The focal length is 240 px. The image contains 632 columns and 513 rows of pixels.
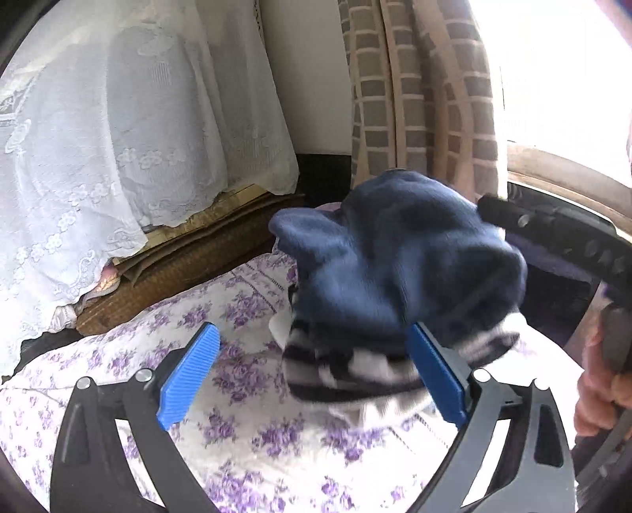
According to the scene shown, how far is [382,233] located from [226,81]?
0.59 meters

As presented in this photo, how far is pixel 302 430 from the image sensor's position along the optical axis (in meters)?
0.22

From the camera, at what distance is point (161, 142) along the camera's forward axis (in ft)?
1.28

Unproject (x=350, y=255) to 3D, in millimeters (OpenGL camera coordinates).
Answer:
(25, 3, -160)

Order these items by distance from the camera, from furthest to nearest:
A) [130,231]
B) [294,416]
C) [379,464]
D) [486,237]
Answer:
1. [130,231]
2. [294,416]
3. [379,464]
4. [486,237]

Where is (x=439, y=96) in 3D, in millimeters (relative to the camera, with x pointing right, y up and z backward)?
(198, 258, -278)

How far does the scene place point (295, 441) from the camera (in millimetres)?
214

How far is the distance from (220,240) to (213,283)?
0.17m

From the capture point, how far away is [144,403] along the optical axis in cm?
5.1

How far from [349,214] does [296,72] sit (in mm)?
585

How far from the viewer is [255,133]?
545mm

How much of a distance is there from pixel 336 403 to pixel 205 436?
193mm

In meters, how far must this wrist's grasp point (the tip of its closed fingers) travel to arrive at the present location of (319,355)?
0.04

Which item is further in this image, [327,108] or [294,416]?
[327,108]

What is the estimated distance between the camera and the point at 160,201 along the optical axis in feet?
1.40

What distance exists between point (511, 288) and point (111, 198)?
57.9 centimetres

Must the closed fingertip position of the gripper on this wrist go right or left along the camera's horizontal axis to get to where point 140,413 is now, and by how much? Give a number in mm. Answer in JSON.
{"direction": "left", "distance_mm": 50}

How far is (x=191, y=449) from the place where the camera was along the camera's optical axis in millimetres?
197

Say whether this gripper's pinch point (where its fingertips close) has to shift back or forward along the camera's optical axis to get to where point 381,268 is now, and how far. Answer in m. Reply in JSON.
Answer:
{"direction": "forward", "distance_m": 0.024}

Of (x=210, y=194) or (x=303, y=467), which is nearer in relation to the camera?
(x=303, y=467)

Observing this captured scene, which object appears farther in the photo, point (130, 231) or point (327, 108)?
point (327, 108)

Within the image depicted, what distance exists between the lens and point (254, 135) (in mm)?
545

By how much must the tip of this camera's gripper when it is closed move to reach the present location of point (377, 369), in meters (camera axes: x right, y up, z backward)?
(0.040, -0.032, -0.005)

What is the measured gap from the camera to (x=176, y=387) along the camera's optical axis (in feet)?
0.22

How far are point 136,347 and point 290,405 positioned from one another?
262mm

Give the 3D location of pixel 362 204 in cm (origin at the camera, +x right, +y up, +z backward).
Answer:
(4.7, 5.2, -22.1)

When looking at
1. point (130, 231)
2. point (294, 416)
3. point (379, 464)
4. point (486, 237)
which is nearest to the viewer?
point (486, 237)
